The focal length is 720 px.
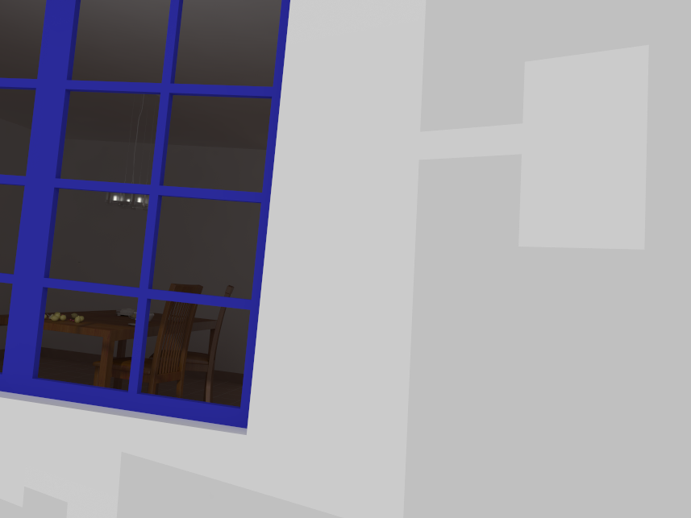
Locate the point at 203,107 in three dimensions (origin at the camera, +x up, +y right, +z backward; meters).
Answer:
(1.25, -1.17, -5.86)

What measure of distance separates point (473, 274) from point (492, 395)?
0.34m

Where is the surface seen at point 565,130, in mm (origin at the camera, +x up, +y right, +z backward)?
(352, 603, -1968)

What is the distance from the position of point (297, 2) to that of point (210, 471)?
143cm

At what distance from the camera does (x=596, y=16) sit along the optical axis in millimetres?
1965

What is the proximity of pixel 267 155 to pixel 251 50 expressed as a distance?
7.24 feet

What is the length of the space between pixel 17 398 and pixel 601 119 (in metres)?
1.97

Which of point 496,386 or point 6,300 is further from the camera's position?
point 6,300

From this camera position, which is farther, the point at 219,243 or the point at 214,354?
the point at 219,243

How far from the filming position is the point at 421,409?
201 cm

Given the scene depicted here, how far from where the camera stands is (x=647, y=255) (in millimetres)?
1911

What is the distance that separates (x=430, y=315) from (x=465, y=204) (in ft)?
1.08

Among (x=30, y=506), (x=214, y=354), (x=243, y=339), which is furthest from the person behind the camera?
(x=243, y=339)

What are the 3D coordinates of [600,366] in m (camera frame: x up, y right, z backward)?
(-0.29, 0.68, -1.92)

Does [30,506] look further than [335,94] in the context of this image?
Yes

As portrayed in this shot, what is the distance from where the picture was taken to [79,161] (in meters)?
8.09

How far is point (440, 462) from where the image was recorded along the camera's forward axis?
1995mm

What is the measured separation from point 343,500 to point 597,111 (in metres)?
1.29

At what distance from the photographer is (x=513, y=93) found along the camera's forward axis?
200 centimetres

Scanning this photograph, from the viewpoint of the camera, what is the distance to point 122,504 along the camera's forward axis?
218 centimetres

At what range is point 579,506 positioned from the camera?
75.5 inches

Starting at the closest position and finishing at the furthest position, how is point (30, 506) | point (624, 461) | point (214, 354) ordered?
point (624, 461)
point (30, 506)
point (214, 354)

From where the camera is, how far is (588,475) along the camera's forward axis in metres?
1.92
